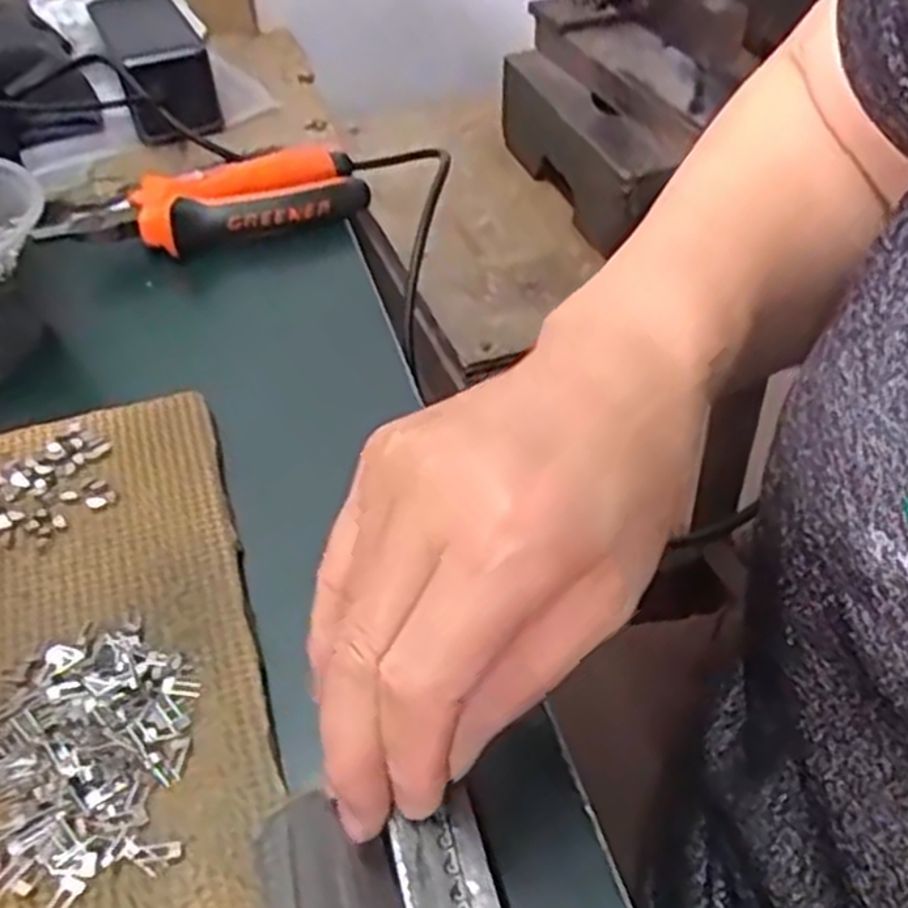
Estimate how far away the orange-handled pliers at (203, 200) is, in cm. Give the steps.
Edges: (33, 238), (356, 175)
Physical size across the line of sight ≈ 17.9 cm
Apparent size = √((356 - 33)² + (238 - 175)²) = 329 px
Focal length ≈ 930 px
Distance from the camera = focal length × physical size / apparent size = 930 × 17.9 / 329 = 50.6 cm
